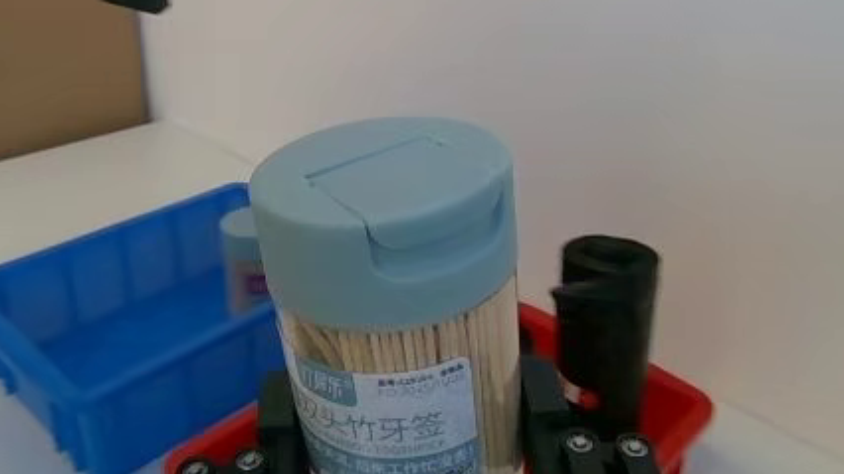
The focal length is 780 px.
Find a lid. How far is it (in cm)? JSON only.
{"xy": [383, 217], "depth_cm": 11.9}
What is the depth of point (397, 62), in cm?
65.7
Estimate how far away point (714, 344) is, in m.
0.52
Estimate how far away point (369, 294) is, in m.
0.12
